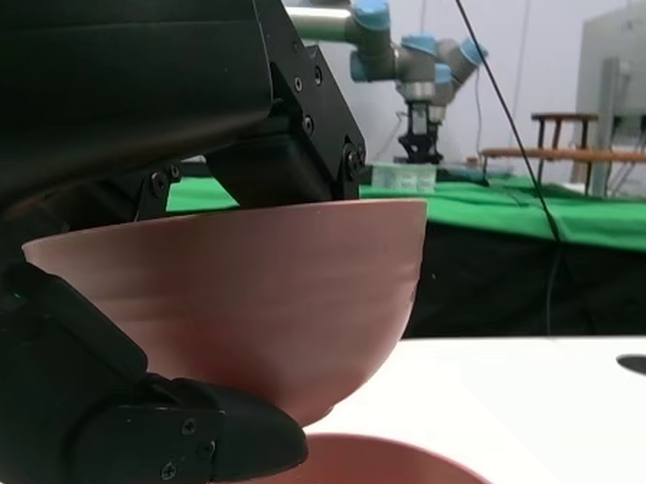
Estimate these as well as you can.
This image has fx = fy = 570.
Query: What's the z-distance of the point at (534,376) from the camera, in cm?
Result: In this image, the depth of the point at (534,376) is roughly 48.7 centimeters.
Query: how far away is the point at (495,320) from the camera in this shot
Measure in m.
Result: From where the picture was taken, the point at (495,320) is about 0.931 meters away.
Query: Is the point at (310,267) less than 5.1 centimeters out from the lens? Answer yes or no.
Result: no
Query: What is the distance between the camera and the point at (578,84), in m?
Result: The point at (578,84) sits 1.719 meters from the camera.
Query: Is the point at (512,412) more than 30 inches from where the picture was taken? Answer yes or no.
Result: no
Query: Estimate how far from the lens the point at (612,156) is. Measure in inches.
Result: From the viewpoint of this photo, the point at (612,156) is 43.6 inches away.
